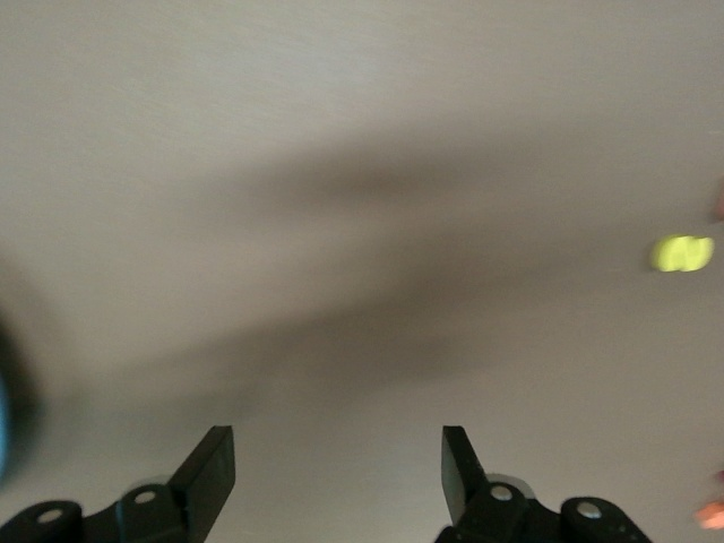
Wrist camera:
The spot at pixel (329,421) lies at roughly 26.4 centimetres from the camera.
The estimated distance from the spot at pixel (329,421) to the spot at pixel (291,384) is 3.5 centimetres.
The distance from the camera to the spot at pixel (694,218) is 23.5 centimetres.
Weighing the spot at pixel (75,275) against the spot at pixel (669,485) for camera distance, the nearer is the spot at pixel (75,275).
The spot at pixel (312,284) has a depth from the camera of 23.4 centimetres.
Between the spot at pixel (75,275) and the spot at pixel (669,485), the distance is 39.4 centimetres.
